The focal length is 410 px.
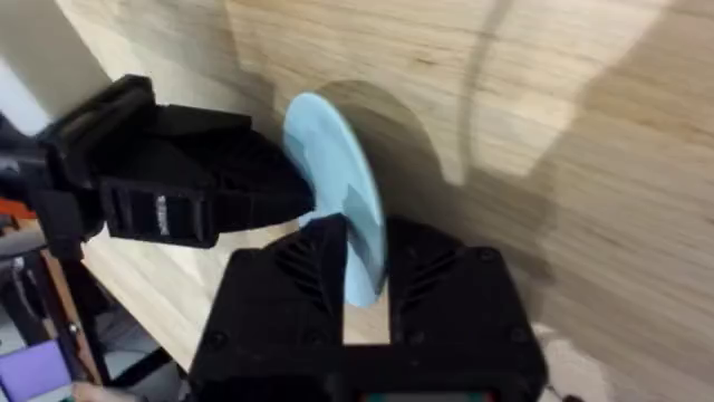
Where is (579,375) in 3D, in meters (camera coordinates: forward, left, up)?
(0.190, -0.101, -0.084)

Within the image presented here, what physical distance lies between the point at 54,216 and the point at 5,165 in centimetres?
4.6

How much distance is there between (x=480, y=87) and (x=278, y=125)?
0.135 meters

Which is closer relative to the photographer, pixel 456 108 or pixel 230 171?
pixel 456 108

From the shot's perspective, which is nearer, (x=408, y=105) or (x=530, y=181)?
(x=530, y=181)

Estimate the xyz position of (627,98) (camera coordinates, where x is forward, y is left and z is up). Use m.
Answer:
(0.139, -0.091, 0.033)

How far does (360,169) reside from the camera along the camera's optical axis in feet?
0.622

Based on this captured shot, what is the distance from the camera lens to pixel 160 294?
0.525 m

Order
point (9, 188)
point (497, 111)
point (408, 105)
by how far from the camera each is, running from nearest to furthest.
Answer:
point (497, 111) < point (408, 105) < point (9, 188)

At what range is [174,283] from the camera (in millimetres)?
477

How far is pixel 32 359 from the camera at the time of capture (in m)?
2.211

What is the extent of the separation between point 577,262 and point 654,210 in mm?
37

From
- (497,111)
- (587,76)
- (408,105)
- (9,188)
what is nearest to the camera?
(587,76)

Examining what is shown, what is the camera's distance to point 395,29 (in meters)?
0.184

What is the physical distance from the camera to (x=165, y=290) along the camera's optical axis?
50.6 cm

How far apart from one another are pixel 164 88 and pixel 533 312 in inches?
12.23

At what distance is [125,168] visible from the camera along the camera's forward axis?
0.194m

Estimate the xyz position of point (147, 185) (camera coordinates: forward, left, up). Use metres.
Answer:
(0.190, 0.100, 0.004)

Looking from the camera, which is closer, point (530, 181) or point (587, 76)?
point (587, 76)

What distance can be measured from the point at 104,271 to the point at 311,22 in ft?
2.058

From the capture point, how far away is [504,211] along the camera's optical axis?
0.183 meters

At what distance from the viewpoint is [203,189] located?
0.633ft

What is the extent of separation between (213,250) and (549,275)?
0.301 meters
